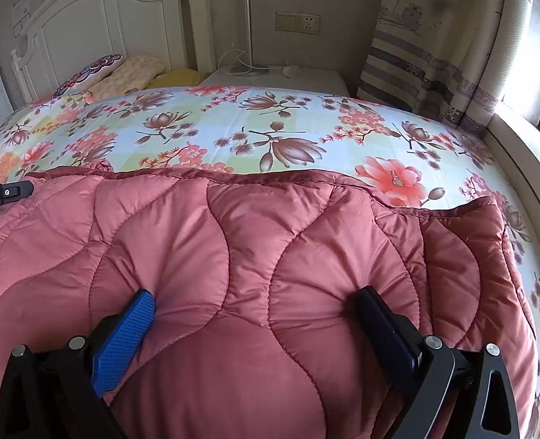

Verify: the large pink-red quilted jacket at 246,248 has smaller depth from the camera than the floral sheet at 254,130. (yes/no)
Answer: yes
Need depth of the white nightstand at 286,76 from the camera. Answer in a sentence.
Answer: It's 782 millimetres away.
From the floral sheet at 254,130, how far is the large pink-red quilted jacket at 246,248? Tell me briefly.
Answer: Approximately 188 millimetres.
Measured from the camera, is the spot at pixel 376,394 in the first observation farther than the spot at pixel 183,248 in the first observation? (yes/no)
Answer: no
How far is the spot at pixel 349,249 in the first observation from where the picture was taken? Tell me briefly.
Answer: Roughly 113 millimetres from the viewpoint.
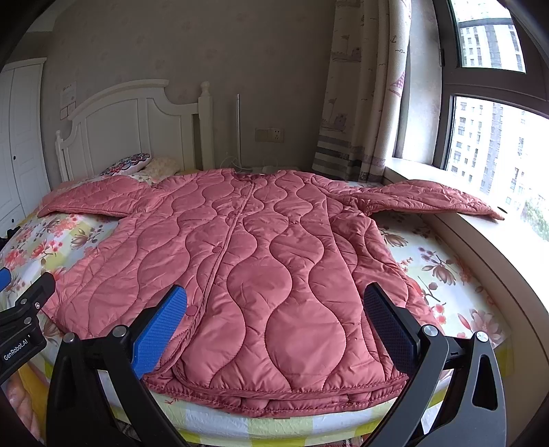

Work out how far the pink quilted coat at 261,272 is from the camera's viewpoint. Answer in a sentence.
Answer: The camera is 255 millimetres from the pink quilted coat at 261,272.
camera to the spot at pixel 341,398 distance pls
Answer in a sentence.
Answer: It's about 135 millimetres away.
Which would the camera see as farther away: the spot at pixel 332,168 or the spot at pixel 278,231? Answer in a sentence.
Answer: The spot at pixel 332,168 is farther.
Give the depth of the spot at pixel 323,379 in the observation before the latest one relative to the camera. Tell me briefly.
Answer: 81 millimetres.
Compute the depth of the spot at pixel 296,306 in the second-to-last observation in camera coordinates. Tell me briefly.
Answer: Close to 101 millimetres.
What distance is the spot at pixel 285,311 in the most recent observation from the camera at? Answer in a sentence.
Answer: The depth is 203 millimetres.
